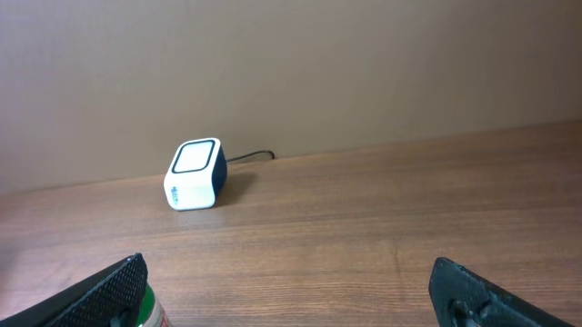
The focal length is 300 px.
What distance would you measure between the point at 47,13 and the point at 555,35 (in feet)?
3.00

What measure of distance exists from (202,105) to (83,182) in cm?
39.4

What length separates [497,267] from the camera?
0.30m

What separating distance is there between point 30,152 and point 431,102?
0.92 metres

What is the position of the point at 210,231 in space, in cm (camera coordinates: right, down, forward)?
(-11.9, 10.6, 45.1)

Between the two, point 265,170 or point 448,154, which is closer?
point 448,154

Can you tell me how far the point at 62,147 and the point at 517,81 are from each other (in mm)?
976

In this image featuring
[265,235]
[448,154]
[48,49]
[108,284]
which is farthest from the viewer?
[48,49]

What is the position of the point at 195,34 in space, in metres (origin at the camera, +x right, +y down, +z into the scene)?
(-0.175, -0.240, 0.552)

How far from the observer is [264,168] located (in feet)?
2.03

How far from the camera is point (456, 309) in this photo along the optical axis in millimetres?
80

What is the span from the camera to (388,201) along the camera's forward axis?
17.11 inches

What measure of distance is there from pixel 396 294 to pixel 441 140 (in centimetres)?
38.7

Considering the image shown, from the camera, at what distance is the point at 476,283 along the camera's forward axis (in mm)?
73

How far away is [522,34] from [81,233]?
841 mm

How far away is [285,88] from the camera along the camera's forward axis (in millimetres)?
583

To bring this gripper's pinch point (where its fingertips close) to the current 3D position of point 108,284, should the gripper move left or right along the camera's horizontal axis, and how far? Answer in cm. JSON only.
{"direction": "left", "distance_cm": 4.6}

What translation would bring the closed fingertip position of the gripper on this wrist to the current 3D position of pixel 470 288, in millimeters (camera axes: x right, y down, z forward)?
(47, -3, -20)

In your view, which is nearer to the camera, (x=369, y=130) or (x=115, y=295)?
(x=115, y=295)

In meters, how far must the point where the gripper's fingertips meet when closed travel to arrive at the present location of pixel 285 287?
0.26

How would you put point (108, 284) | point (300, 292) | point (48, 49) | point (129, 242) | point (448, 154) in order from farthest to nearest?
point (48, 49) > point (448, 154) > point (129, 242) > point (300, 292) > point (108, 284)

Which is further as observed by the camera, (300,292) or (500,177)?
(500,177)

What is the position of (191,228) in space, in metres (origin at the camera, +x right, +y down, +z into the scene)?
(-0.154, 0.105, 0.469)

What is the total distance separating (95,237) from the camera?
49.9cm

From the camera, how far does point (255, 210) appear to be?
0.48m

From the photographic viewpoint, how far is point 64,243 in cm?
49.8

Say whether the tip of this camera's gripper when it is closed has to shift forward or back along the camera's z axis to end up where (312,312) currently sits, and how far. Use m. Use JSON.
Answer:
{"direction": "forward", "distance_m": 0.197}
